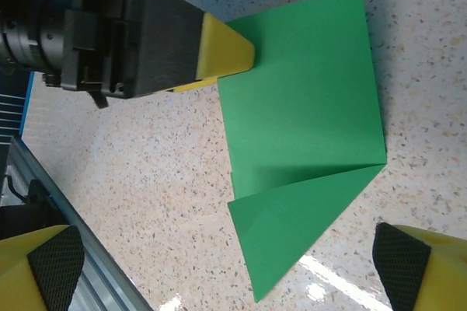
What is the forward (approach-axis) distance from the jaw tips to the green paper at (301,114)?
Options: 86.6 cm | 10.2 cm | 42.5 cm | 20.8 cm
10.2 cm
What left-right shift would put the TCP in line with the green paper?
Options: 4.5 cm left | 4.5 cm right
4.5 cm right
